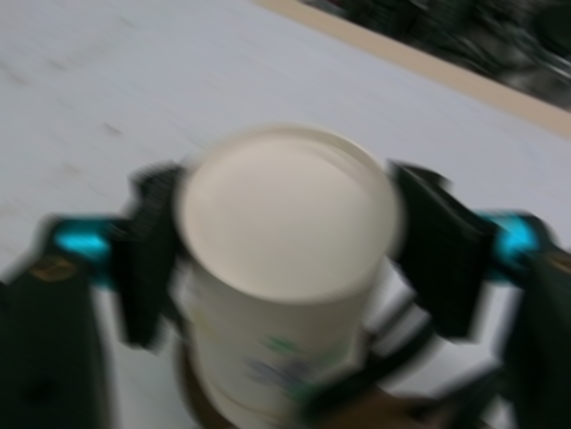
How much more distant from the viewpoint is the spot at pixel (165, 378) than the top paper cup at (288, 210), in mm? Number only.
108
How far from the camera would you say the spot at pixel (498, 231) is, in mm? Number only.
77
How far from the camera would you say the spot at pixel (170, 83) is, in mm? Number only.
362
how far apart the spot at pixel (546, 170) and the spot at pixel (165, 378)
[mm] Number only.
323
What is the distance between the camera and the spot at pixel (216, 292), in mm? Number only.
92
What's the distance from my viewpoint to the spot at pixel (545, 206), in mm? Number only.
303
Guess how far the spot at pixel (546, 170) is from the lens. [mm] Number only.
325
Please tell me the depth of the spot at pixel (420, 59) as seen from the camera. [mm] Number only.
431
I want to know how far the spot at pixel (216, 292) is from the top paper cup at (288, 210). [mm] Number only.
27
